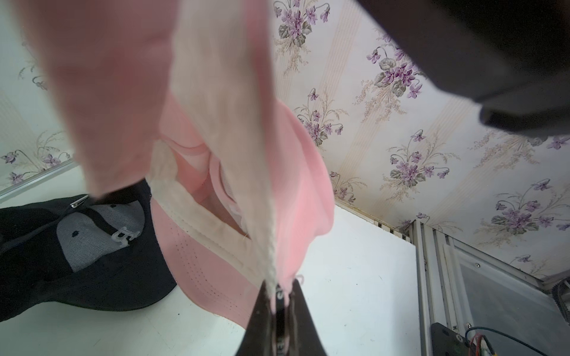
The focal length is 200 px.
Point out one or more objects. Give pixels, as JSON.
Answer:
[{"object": "pink baseball cap", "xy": [296, 172]}]

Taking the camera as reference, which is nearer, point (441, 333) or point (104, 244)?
point (104, 244)

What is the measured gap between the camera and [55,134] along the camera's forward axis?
0.409 meters

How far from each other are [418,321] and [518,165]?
32.2 cm

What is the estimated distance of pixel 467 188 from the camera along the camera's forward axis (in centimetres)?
42.2

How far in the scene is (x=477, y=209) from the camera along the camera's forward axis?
0.435m

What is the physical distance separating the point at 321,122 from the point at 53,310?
533 mm

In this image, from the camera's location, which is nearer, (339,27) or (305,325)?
(305,325)

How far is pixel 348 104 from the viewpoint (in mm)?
436

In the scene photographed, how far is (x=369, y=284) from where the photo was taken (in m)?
0.370

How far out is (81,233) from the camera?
30.1 cm

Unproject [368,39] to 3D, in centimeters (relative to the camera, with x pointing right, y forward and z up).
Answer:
(15.9, 36.4, 23.3)

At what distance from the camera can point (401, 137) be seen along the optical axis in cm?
42.6

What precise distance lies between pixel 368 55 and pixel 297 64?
144 millimetres

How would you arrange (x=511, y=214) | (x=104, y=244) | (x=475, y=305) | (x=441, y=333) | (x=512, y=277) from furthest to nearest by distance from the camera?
1. (x=512, y=277)
2. (x=511, y=214)
3. (x=475, y=305)
4. (x=441, y=333)
5. (x=104, y=244)

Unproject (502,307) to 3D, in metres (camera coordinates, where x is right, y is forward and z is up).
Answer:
(0.432, 0.389, -0.242)

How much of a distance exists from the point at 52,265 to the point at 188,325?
0.680 ft

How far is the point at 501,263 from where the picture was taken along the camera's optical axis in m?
0.462
